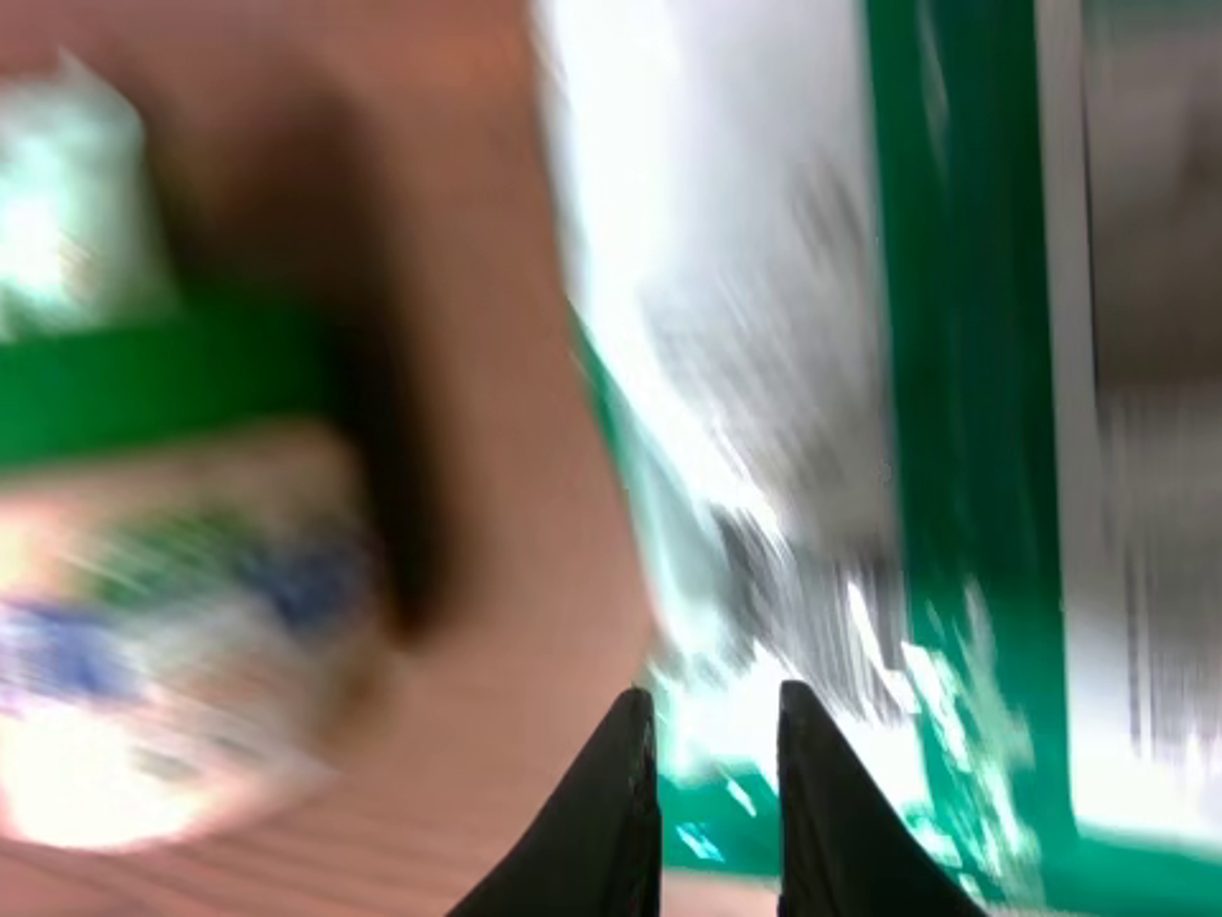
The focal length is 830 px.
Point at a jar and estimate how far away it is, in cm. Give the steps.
Pixel: (159, 648)
Opposite edges: (105, 331), (190, 834)
Apparent size = sqrt((190 - 105)**2 + (834 - 331)**2) = 510 px
Real size ~ 7.8 cm
Depth = focal length * real size / apparent size = 830 * 7.8 / 510 = 12.7 cm
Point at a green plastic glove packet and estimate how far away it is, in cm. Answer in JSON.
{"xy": [1047, 278], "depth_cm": 10.7}
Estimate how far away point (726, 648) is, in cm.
13.8
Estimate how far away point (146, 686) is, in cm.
12.3
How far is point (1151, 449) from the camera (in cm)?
10.7
